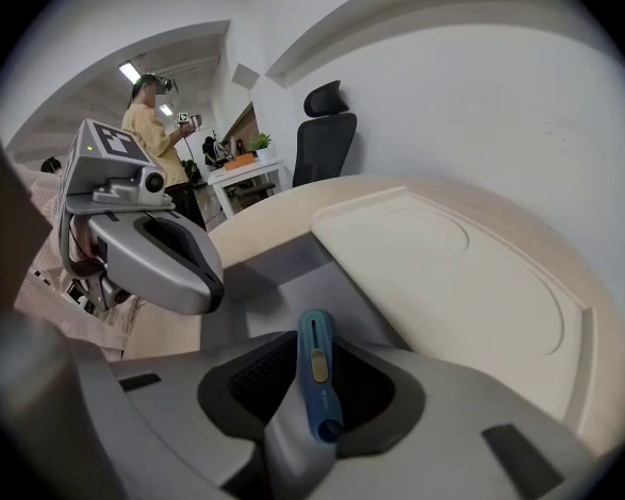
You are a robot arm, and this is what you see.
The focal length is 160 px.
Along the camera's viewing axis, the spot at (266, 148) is 114.2 cm out.
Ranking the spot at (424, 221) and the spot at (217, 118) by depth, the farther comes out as the spot at (217, 118).
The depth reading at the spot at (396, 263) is 11.5 cm.
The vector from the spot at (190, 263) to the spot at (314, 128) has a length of 111.1 cm.
